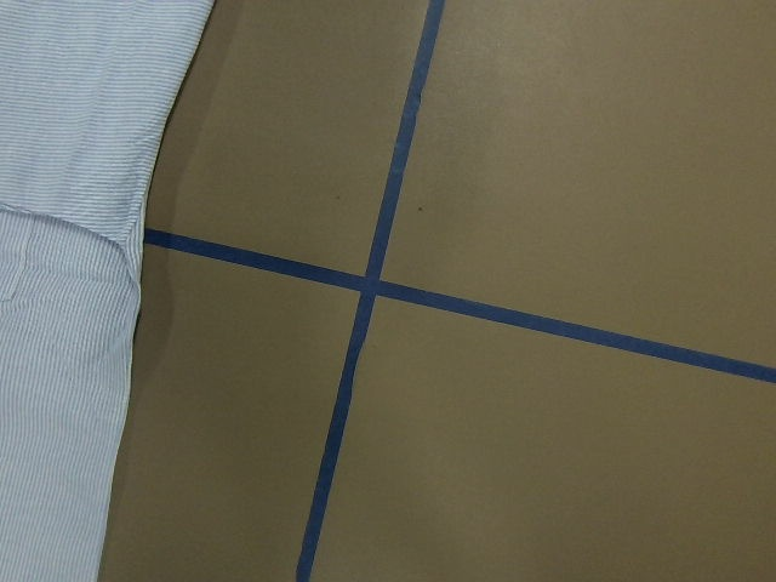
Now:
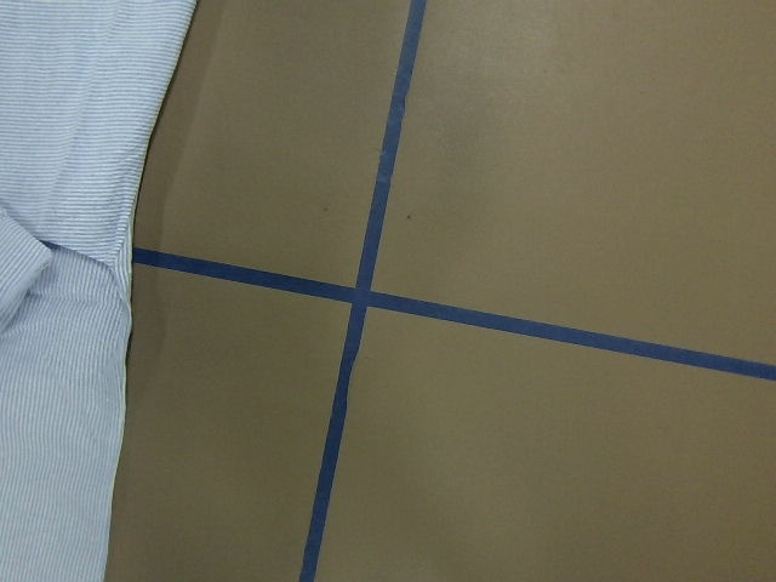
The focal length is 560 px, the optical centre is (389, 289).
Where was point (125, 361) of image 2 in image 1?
[132, 341]
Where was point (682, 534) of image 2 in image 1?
[677, 531]
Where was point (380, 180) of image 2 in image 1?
[393, 171]
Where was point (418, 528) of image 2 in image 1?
[418, 517]
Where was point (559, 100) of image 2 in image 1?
[571, 100]
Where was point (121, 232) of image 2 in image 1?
[134, 211]
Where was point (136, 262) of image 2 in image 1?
[148, 242]
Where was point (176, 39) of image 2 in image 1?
[197, 23]
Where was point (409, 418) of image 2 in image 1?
[413, 408]
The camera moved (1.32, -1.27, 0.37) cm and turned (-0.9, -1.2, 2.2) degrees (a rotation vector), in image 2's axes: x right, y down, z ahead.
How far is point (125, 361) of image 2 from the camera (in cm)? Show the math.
In image 1: (132, 341)
Lens distortion: small
Without the rotation = (132, 341) rotated by (0.9, 1.2, -2.2) degrees = (148, 341)
Shift in x = 148 - 125 = 23 px
Pixels from centre = 148 - 389 = -241 px
Depth = (focal length · move right - pixels from centre · move ahead) / shift = (560 · 1.32 - (-241) · 0.37) / 23 = (739.2 - (-89.17)) / 23 = 828.37 / 23 = 36.0 cm
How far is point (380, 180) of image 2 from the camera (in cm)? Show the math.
In image 1: (393, 171)
Lens distortion: small
Without the rotation = (393, 171) rotated by (0.9, 1.2, -2.2) degrees = (400, 161)
Shift in x = 400 - 380 = 20 px
Pixels from centre = 400 - 389 = 11 px
Depth = (focal length · move right - pixels from centre · move ahead) / shift = (560 · 1.32 - 11 · 0.37) / 20 = (739.2 - 4.07) / 20 = 735.13 / 20 = 36.8 cm
